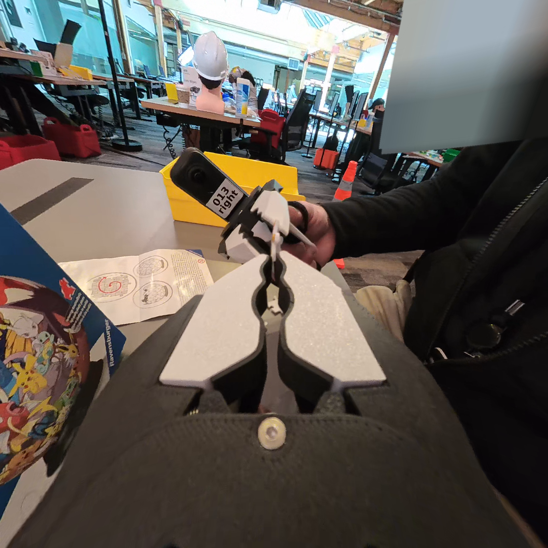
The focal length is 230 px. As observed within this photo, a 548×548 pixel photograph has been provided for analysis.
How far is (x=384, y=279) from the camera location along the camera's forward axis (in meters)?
1.728

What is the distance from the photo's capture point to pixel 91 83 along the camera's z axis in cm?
266.8

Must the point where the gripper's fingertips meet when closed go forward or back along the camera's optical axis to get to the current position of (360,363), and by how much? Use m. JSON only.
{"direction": "back", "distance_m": 0.075}

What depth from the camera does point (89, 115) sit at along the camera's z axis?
3.177 metres

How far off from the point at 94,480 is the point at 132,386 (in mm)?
21

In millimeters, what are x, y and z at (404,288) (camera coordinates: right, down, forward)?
(257, 30, 453)

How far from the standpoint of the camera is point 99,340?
21.5 cm

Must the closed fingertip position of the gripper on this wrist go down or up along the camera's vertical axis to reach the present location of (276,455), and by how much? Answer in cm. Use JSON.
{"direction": "down", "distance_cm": 4.6}

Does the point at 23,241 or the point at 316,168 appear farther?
the point at 316,168

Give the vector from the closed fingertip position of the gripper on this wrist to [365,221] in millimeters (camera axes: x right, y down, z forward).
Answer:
(126, -62, 175)

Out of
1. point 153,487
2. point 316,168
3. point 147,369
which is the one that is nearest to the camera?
point 153,487

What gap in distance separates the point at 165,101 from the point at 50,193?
1547 millimetres

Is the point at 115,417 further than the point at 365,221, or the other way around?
the point at 365,221

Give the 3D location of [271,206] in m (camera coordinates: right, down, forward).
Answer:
(-0.002, -0.052, 0.175)

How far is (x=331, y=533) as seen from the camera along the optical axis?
0.122 feet

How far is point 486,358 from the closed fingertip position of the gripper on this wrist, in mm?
238

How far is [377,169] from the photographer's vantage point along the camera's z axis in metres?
2.561

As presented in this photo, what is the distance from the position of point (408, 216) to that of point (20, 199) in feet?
2.399

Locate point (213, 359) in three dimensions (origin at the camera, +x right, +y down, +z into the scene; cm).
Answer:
(-1.8, 2.5, 6.8)

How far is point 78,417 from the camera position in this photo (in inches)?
7.08

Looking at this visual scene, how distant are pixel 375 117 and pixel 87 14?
5844mm

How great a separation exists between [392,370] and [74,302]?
9.51 inches

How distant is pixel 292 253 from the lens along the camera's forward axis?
9.88 inches

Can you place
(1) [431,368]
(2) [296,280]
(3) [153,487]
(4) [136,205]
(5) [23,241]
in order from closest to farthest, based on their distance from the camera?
(3) [153,487] < (2) [296,280] < (5) [23,241] < (1) [431,368] < (4) [136,205]

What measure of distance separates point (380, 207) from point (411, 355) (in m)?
0.305

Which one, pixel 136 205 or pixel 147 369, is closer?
pixel 147 369

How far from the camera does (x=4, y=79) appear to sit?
2.073 m
